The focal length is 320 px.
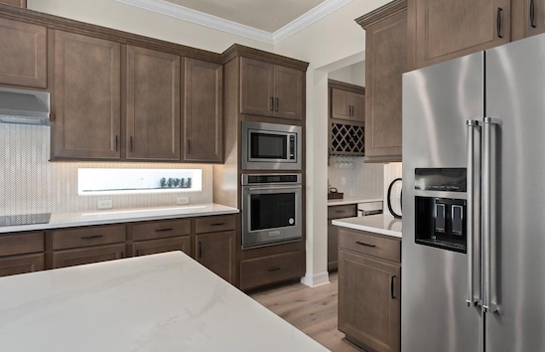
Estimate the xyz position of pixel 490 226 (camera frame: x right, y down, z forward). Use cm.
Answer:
(94, 22, 144)

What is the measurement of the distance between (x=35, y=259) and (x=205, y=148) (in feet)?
5.70

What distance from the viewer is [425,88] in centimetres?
175

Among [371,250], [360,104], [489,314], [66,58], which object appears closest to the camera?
[489,314]

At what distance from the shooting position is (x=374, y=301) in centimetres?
219

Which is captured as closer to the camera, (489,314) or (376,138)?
(489,314)

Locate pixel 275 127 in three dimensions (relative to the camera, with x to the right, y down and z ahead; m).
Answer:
(0.03, -0.52, 3.46)

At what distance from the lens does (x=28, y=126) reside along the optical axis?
270cm

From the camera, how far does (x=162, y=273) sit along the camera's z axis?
105 centimetres

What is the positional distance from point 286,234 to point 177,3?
273 cm

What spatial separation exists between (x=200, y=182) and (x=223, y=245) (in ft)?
2.84

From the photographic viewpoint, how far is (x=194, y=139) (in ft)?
10.8

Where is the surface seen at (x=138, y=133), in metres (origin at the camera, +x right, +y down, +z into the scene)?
(-1.26, -0.40, 2.97)

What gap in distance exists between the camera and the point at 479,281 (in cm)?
149

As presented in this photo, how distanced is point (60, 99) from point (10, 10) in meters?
0.71

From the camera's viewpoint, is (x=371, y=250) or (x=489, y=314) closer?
(x=489, y=314)

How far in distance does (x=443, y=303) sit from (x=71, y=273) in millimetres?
1684

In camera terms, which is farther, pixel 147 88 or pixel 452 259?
pixel 147 88

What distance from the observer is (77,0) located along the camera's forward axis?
2.93 meters

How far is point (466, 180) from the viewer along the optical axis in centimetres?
158

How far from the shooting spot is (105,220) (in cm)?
252

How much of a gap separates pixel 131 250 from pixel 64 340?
2.19 m

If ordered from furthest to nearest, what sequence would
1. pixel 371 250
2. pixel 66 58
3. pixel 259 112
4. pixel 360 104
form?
pixel 360 104 → pixel 259 112 → pixel 66 58 → pixel 371 250
